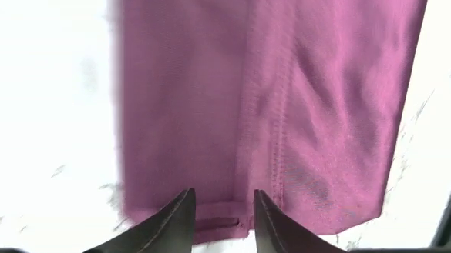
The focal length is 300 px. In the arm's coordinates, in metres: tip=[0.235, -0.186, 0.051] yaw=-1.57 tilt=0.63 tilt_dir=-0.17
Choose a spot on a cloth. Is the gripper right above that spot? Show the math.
Cloth: at (266, 78)
Going straight down, the gripper lands at: (217, 178)
Gap right in the image: about 0.027 m
Gap up in the image: about 0.057 m
Image right, in the arm's axes = (cos(yaw), sin(yaw)) = (cos(-1.57), sin(-1.57)) = (0.001, -1.000)
Image up, in the arm's axes = (-sin(yaw), cos(yaw)) = (1.000, 0.001)
Move = gap right * image right + gap up * image up = 0.027 * (0.001, -1.000) + 0.057 * (1.000, 0.001) = (0.057, -0.027) m
New position = tip + move = (0.235, -0.186) + (0.057, -0.027) = (0.292, -0.213) m
Distance to move = sqrt(0.057^2 + (-0.027)^2) = 0.063 m
Lined up (within 0.02 m)? 0.063 >= 0.02, so no
